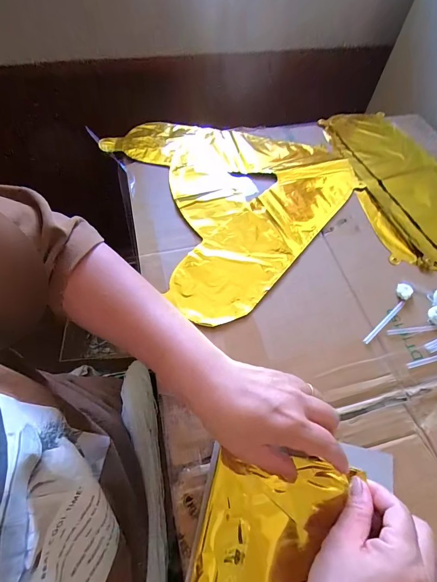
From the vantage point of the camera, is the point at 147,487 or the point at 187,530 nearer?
the point at 187,530

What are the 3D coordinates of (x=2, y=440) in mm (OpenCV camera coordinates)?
(-132, 92, 187)

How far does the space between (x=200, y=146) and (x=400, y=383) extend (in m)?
0.456

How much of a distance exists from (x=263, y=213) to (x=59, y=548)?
0.419 meters

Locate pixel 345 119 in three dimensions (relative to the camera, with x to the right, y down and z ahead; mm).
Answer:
(251, -339, 602)

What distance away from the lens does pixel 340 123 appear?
23.15 inches

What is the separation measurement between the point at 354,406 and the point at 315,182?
0.337 metres

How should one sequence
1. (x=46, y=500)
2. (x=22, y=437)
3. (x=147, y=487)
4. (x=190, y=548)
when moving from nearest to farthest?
(x=22, y=437), (x=46, y=500), (x=190, y=548), (x=147, y=487)

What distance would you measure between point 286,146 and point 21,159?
46.7 cm

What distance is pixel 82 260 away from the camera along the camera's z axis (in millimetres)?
260

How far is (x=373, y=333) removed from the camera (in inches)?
13.75

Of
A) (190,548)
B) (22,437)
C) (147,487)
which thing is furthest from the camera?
(147,487)

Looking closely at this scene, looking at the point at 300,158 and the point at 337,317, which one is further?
the point at 300,158

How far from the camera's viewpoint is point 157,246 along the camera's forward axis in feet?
1.324

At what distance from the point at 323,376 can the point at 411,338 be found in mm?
119

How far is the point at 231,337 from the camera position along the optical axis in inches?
13.45

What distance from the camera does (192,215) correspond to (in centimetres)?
42.3

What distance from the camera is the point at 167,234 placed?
16.37 inches

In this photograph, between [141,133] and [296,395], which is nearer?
[296,395]

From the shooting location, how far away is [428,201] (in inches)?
18.67

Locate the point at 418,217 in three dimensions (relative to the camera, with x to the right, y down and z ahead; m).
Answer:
(0.302, -0.112, 0.461)

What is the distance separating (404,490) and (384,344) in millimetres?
141

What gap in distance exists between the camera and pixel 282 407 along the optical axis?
0.232 metres
